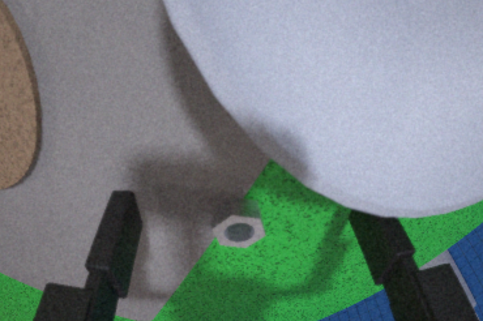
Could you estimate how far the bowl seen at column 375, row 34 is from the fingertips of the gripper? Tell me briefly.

7.4 centimeters away.

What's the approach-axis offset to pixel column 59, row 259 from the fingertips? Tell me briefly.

Roughly 0.8 centimeters ahead of the tips.

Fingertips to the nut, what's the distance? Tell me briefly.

About 0.5 centimeters from the nut.

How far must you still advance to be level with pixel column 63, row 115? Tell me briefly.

Roughly 0.7 centimeters.

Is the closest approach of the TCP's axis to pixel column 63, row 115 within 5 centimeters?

No.

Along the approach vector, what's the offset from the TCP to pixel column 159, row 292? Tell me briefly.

Around 0.9 centimeters forward.

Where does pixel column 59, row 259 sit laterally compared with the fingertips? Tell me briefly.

It's 10.7 centimeters to the left.

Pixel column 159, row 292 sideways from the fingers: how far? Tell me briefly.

Looks like 5.1 centimeters to the left.

